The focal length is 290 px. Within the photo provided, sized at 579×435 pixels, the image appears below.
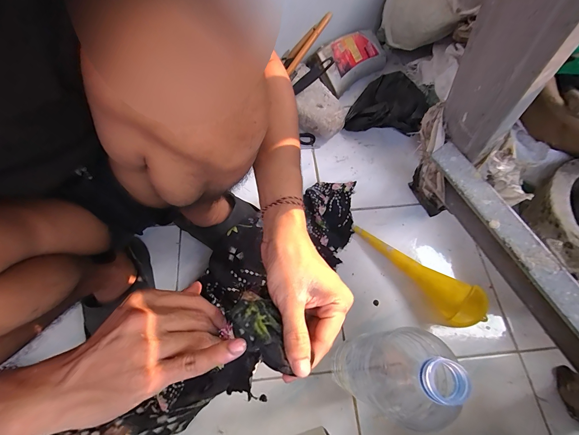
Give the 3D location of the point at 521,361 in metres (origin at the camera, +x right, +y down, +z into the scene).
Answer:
(0.396, 0.246, 0.492)

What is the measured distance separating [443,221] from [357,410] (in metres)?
0.389

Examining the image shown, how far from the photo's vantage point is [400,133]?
698 millimetres

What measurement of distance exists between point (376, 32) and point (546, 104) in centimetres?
47.2

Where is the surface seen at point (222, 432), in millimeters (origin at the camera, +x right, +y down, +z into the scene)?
(-104, 335, 449)

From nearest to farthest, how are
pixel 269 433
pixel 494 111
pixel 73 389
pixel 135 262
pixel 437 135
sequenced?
pixel 73 389 → pixel 494 111 → pixel 437 135 → pixel 269 433 → pixel 135 262

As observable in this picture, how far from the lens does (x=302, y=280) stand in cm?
24.4

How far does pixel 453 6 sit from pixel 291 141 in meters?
0.485

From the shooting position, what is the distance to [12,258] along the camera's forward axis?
0.714ft

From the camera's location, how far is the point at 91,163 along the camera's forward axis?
34.0 centimetres

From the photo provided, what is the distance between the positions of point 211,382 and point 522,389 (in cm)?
50.8

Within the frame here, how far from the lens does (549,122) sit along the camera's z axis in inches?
17.86

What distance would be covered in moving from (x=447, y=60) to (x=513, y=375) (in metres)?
0.604

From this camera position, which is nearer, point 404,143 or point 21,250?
point 21,250

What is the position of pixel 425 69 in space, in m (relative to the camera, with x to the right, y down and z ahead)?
(0.319, -0.347, 0.674)

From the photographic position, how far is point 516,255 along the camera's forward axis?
0.329 metres

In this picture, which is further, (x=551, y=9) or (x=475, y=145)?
(x=475, y=145)

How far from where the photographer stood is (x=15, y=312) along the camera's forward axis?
21.1cm

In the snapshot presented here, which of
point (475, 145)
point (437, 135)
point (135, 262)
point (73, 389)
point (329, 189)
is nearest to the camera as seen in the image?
point (73, 389)

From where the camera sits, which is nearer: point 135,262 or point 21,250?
point 21,250

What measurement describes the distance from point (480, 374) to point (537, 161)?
0.385m

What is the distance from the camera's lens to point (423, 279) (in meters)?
0.511

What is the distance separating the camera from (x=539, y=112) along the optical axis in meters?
0.454
